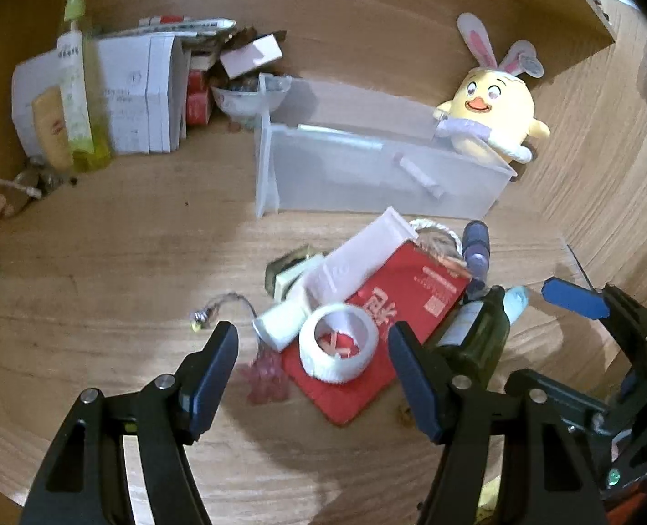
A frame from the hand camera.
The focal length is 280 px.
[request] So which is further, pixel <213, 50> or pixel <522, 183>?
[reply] pixel <522, 183>
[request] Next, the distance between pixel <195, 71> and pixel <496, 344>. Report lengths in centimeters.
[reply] ~36.9 cm
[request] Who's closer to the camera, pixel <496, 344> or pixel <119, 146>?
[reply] pixel <496, 344>
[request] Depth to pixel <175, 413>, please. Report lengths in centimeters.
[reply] ~6.2 cm
